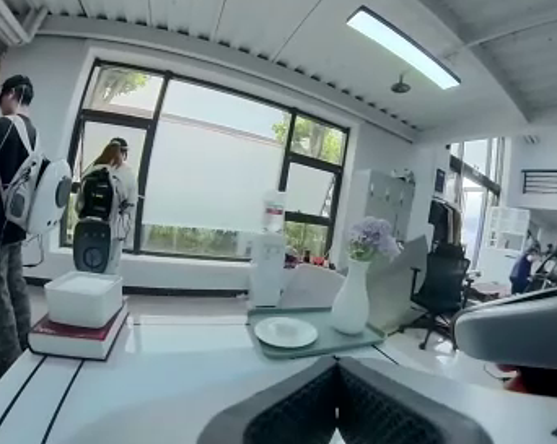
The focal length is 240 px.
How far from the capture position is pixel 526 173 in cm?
541.2

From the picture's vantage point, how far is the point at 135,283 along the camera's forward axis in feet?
8.835

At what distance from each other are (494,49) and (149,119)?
144.95 inches

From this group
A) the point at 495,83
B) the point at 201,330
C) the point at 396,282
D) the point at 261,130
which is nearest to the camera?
the point at 201,330

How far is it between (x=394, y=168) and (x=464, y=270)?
2.100m

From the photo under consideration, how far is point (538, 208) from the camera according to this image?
5024mm

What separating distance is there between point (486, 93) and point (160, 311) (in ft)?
14.190

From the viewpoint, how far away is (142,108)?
277.3 centimetres

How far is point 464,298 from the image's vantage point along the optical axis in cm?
196.3

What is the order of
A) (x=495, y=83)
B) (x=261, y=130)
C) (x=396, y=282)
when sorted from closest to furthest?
1. (x=495, y=83)
2. (x=396, y=282)
3. (x=261, y=130)

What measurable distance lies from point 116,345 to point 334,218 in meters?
3.516

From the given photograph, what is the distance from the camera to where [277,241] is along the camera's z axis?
277.6 cm

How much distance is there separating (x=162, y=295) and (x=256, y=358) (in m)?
2.719

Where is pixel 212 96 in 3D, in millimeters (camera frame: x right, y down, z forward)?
(-884, -1597, 3056)

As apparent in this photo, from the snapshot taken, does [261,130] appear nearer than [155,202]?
No

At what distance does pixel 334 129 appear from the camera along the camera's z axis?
3641mm

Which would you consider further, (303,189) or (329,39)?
(303,189)

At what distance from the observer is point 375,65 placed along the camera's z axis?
2376 mm

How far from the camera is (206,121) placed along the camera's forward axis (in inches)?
120.53

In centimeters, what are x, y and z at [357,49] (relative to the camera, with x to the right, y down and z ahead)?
(73.4, -181.0, 219.2)

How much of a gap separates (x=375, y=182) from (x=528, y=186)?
22.780 ft

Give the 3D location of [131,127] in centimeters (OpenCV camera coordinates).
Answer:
(-175.8, -110.1, 274.2)

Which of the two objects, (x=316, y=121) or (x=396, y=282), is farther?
(x=316, y=121)
